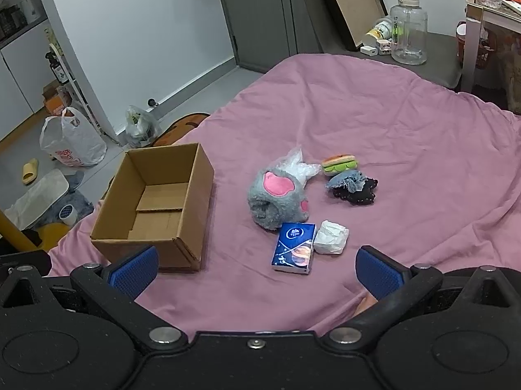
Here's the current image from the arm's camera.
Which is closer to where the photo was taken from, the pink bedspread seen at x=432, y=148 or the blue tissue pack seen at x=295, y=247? blue tissue pack
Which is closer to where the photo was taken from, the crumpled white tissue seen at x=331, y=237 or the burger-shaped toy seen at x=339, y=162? crumpled white tissue
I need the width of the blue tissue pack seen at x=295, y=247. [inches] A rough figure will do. 2
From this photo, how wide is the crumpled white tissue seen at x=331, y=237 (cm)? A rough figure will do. 4
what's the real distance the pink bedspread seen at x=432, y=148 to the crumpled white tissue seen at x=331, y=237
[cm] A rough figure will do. 28
